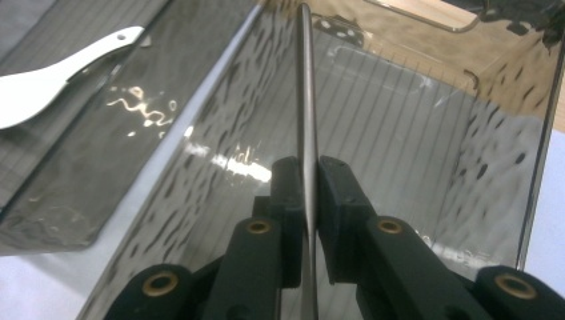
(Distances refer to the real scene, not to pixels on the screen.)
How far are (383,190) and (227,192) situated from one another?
10.9cm

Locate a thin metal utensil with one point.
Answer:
(304,80)

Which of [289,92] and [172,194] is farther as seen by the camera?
[289,92]

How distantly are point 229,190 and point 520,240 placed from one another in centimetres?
16.0

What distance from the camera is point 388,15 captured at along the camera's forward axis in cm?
21.6

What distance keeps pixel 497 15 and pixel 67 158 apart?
0.263 metres

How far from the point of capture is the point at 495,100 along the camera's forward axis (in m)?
0.194

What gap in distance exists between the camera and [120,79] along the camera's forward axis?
145mm

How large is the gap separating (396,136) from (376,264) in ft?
0.556

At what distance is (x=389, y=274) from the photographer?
5.6cm

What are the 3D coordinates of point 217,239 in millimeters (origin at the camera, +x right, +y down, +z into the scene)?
(-43, 53, 192)

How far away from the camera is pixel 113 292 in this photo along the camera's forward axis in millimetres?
121

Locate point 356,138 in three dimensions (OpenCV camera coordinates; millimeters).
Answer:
(54, -16, 212)

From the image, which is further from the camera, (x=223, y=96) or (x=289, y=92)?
(x=289, y=92)

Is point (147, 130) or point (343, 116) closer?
point (147, 130)

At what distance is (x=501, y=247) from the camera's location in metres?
0.135

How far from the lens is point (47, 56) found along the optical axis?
22.8cm

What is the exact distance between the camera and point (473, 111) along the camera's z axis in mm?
216
